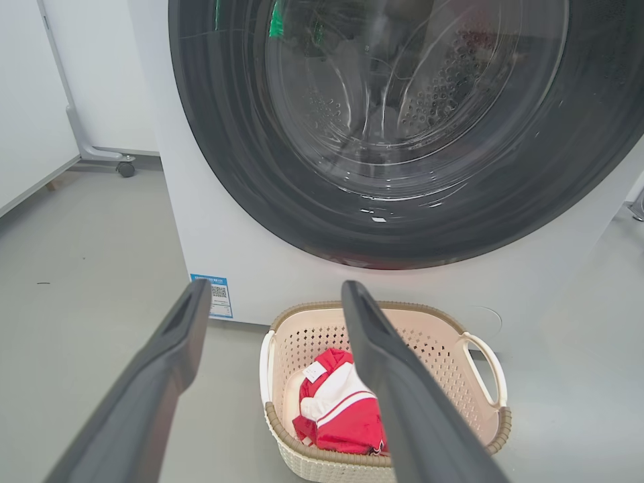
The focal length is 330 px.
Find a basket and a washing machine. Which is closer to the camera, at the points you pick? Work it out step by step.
Basket: pixel (307, 331), depth: about 51.7 cm
Washing machine: pixel (408, 141), depth: about 41.7 cm
Depths: 41.7 < 51.7
Closer: washing machine
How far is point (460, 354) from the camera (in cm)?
45.4
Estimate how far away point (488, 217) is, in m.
0.373
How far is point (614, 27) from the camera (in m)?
0.262
